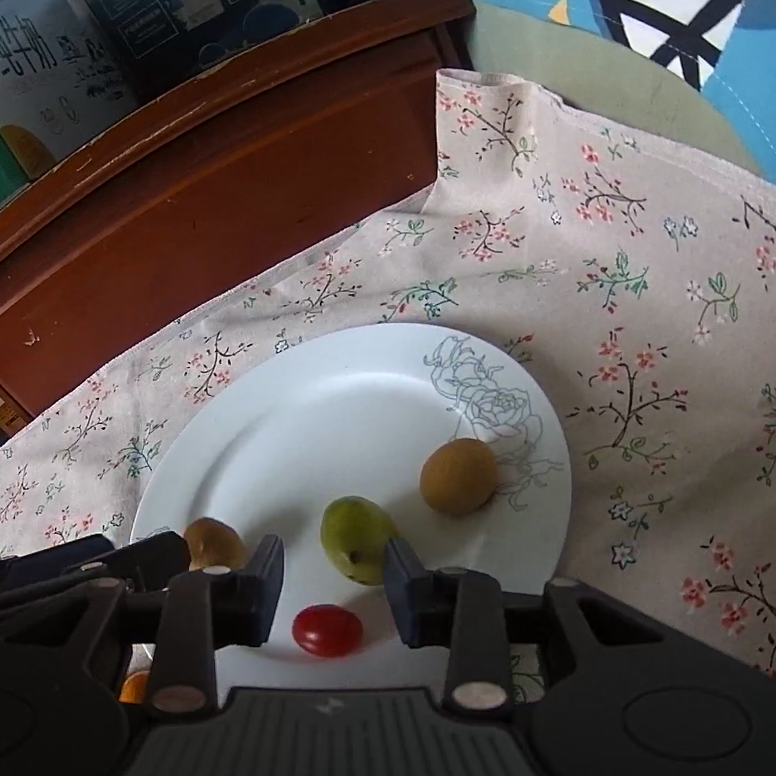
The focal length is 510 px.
Operator: In image coordinates, must the red cherry tomato at <329, 631> move up or down to reach the white plate at <348, 411>?
Robot: up
Operator: In the picture, would the brown fruit at <459, 479> be moved right or left to get to the red cherry tomato at <329, 631>?
Robot: left
Operator: Does the brown fruit at <459, 479> span more than 2 cm in width? (yes/no)
Robot: Yes.
